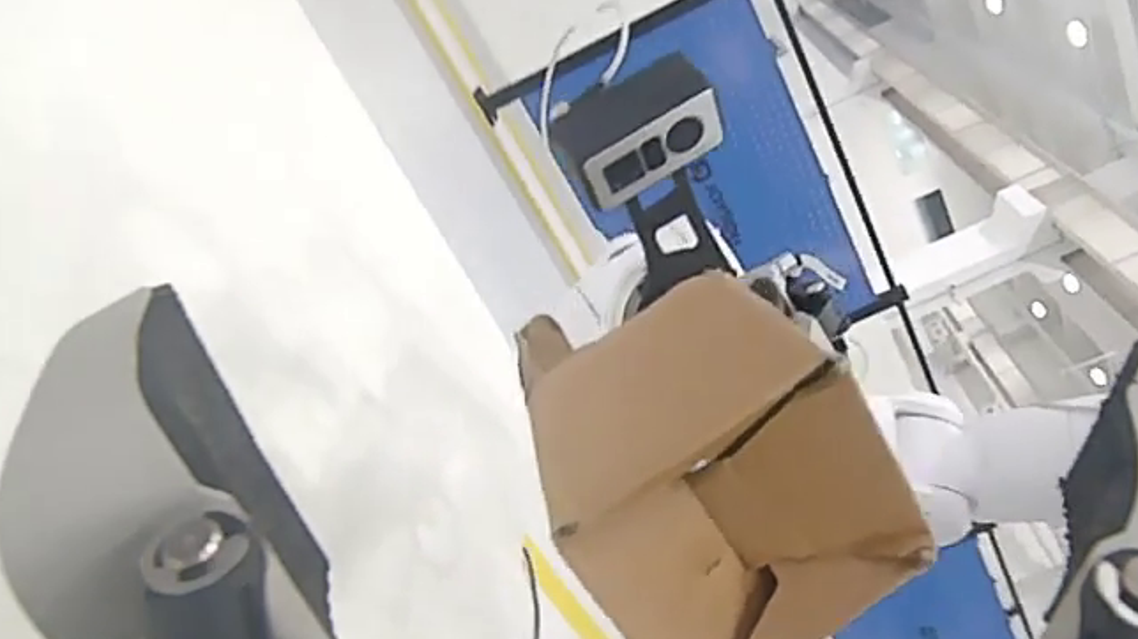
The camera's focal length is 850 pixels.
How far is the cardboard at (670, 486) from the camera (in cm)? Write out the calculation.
Physical size ~ 8.6 cm
Edges: (567, 562), (842, 361)
Size in pixels = sqrt((842 - 567)**2 + (562 - 361)**2) = 341 px
Distance = focal length * physical size / size in pixels = 850 * 8.6 / 341 = 21.4 cm
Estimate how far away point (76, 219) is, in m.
0.340
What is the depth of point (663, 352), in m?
0.255
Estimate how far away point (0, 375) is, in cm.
28.0
